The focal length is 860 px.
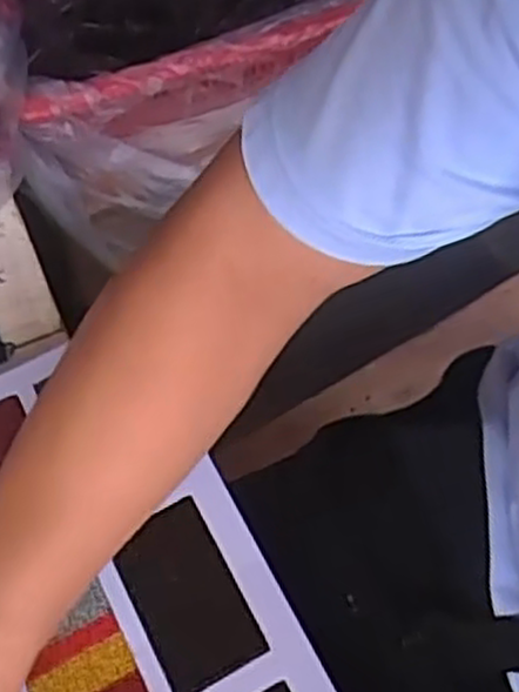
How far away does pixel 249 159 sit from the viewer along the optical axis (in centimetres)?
34.1

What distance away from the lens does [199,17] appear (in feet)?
2.373

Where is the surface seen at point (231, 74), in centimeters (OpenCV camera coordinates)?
(-2.4, -24.4, 74.5)

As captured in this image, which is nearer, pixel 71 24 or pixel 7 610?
pixel 7 610

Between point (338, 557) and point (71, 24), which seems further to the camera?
point (71, 24)

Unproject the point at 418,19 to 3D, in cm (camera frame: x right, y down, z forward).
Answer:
(5.5, -11.2, 28.6)

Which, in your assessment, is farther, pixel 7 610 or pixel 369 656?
pixel 369 656

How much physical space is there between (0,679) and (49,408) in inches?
4.25

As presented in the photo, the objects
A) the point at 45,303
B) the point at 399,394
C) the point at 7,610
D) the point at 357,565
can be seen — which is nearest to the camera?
the point at 7,610

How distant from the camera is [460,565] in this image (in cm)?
49.4

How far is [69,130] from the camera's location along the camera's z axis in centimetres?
71.6

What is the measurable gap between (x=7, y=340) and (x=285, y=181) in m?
0.333

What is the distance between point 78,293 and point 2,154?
23.2 centimetres

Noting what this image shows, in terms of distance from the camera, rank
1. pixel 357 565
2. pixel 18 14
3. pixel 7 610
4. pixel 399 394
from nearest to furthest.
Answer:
pixel 7 610 → pixel 357 565 → pixel 18 14 → pixel 399 394

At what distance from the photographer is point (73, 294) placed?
86.2 cm

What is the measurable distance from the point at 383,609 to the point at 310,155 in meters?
0.282

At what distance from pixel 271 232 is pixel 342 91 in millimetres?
72

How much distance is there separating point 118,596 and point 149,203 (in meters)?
0.444

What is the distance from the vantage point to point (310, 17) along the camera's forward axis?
2.372 ft

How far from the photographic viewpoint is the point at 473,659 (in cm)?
46.8

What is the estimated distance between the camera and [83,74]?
2.307 ft

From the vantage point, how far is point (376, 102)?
12.08 inches

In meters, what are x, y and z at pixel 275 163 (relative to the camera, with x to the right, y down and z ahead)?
(0.006, -0.072, 0.335)
